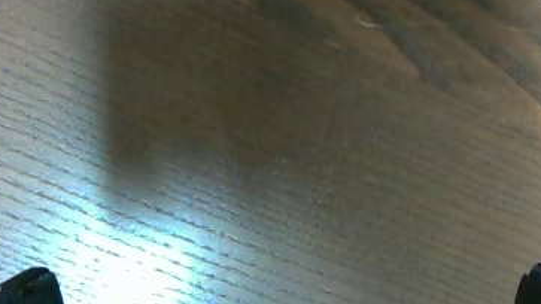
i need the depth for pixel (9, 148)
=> about 5.9in
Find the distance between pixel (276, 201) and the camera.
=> about 6.4in
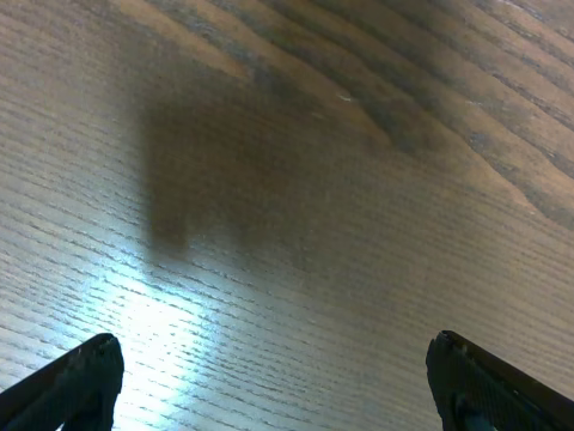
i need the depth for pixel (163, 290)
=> about 5.9in
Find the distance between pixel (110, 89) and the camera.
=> about 5.4in
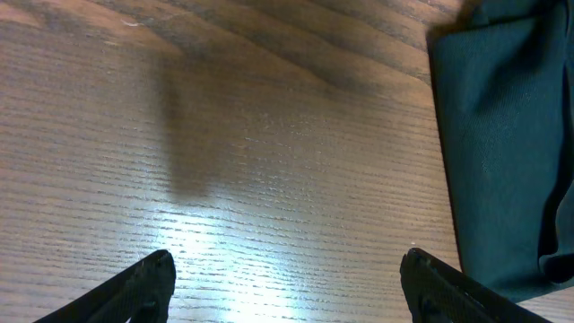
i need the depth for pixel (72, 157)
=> about 5.5in
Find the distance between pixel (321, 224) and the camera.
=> about 6.7in
